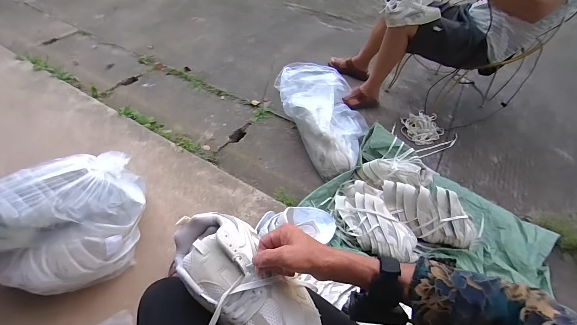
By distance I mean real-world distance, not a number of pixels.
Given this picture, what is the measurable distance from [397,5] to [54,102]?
159.2 cm

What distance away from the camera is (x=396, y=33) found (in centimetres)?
104.0

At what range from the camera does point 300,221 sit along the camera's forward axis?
833mm

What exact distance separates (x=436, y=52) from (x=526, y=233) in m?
0.685

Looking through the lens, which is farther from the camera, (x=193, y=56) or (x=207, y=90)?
(x=193, y=56)

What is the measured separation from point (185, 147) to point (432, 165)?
98.0 centimetres

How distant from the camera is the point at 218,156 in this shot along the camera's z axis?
1115 millimetres

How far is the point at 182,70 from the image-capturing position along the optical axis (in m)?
1.534

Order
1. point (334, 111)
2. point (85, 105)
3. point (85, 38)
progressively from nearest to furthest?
point (334, 111), point (85, 105), point (85, 38)

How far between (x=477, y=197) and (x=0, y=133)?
185.5cm

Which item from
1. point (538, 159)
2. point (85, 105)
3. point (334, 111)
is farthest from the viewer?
point (85, 105)

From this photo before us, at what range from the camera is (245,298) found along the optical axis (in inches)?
13.68

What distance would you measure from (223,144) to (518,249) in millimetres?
1057

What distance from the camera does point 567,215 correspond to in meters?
0.710

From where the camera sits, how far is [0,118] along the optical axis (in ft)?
3.918

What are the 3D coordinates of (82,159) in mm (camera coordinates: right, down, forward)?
(-576, -7, 747)

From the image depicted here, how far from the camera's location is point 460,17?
102.7cm

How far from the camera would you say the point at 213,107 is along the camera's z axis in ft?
4.394

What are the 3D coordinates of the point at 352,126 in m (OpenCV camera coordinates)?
(0.255, -0.144, 1.058)

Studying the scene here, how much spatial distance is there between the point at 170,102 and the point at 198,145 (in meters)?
0.374

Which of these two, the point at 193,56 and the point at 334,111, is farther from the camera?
the point at 193,56

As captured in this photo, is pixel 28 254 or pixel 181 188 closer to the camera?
pixel 28 254

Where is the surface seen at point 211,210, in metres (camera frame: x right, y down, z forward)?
(-0.266, 0.164, 0.922)
